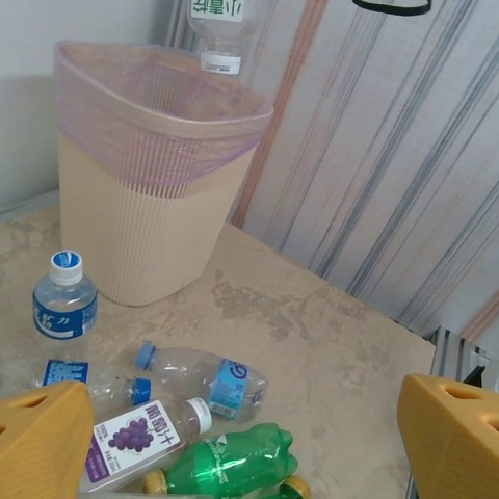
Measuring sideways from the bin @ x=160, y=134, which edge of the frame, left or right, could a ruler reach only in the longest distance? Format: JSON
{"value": "right"}
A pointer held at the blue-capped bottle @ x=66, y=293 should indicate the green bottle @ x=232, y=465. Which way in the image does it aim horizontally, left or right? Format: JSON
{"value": "right"}
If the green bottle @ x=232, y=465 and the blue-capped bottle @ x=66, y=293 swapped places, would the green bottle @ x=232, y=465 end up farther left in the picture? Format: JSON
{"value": "yes"}
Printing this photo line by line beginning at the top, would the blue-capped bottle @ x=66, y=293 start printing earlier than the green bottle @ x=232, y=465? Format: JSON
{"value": "yes"}
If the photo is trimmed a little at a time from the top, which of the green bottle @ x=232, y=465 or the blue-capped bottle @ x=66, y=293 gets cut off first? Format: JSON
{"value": "the blue-capped bottle"}
